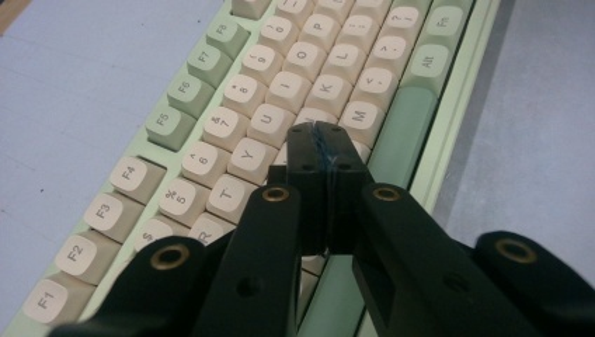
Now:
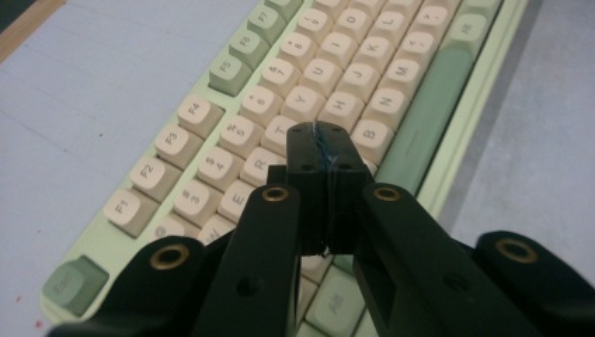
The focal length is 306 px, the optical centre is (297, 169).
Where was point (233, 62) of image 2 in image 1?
[171, 113]
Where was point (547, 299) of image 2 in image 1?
on the gripper
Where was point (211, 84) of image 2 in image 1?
[150, 138]
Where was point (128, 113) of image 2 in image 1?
[72, 163]
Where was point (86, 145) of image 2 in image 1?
[26, 203]
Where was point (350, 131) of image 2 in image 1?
hidden
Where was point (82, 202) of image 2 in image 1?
[21, 273]
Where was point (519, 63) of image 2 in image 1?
[490, 91]
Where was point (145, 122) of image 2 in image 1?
[90, 174]
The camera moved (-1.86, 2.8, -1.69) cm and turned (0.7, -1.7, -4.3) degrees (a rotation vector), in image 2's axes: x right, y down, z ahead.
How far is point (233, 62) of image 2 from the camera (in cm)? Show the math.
In image 1: (171, 113)
Lens distortion: small
With the camera's turn undone = (171, 113) rotated by (-0.7, 1.7, 4.3) degrees = (186, 109)
Parallax in x = 186 - 233 = -47 px
Pixels from centre = 186 - 297 = -111 px
Depth = (focal length × move right - pixels from centre × move ahead) / parallax = (306 × (-1.86) - (-111) × (-1.69)) / (-47) = (-569.16 - 187.59) / (-47) = -756.75 / (-47) = 16.1 cm
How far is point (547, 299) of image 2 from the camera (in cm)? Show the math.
In image 1: it moves with the camera, so can't triangulate
Depth by eye ≈ 5.1 cm
